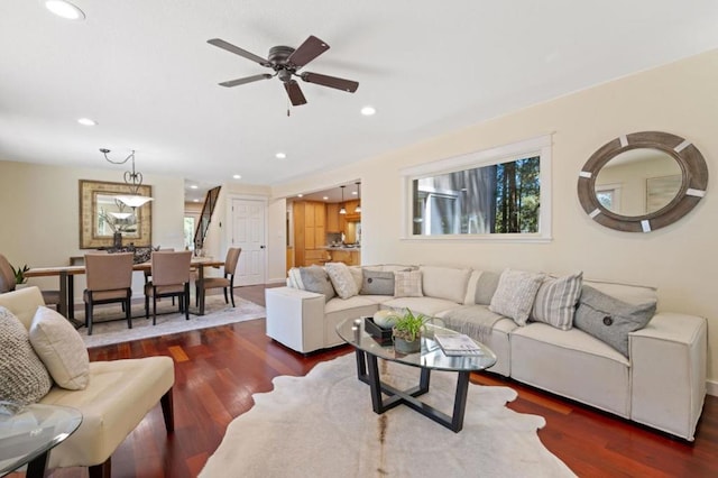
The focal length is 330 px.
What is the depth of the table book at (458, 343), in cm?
209.4
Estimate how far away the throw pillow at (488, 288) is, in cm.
331.8
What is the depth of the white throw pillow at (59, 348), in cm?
151.8
